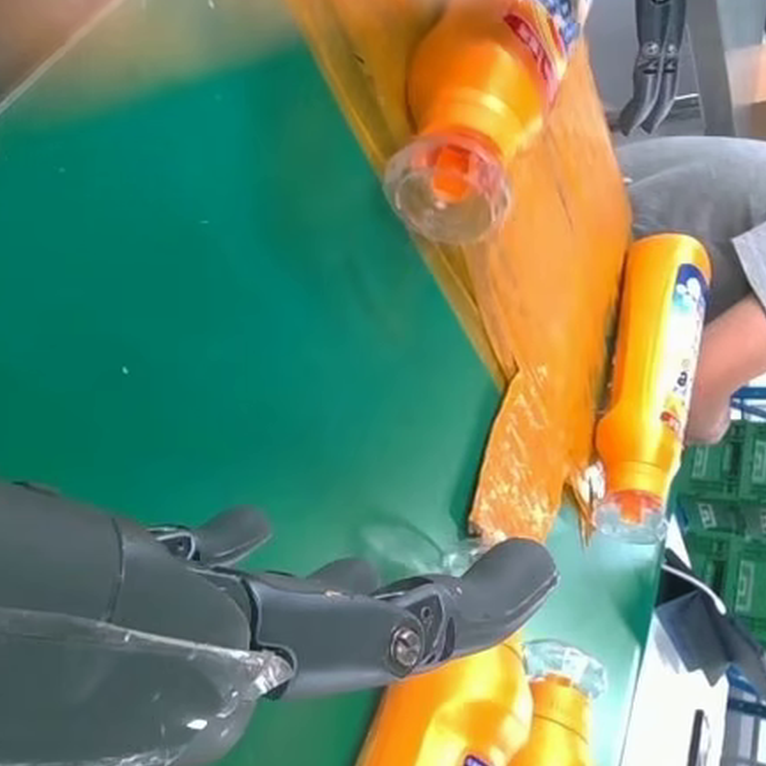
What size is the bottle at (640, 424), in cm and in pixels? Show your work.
Actual size ≈ 28.3 cm
Endpoints: (622, 535), (674, 233)
Apparent size = √((674 - 622)² + (535 - 233)²) = 306 px
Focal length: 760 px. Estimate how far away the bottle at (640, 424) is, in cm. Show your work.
Depth = focal length × actual size / apparent size = 760 × 28.3 / 306 = 70.3 cm
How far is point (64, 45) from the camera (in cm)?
25.9
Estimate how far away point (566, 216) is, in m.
0.617
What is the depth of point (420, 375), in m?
0.443
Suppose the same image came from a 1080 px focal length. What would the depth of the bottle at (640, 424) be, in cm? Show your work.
Depth = focal length × actual size / apparent size = 1080 × 28.3 / 306 = 99.9 cm
